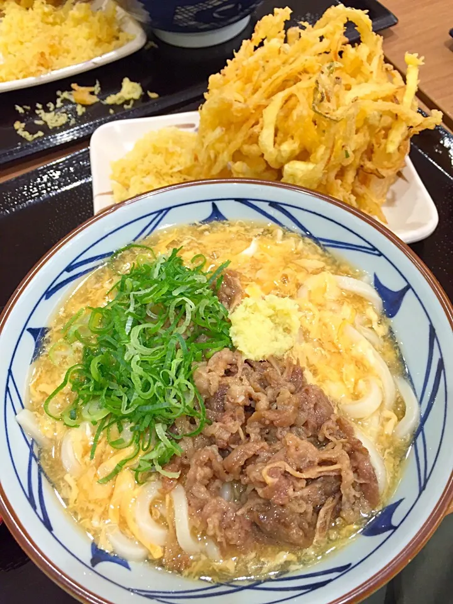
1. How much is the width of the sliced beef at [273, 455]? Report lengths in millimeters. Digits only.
85
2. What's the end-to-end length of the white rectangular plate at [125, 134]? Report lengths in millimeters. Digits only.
206
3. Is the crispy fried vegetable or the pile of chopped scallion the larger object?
crispy fried vegetable
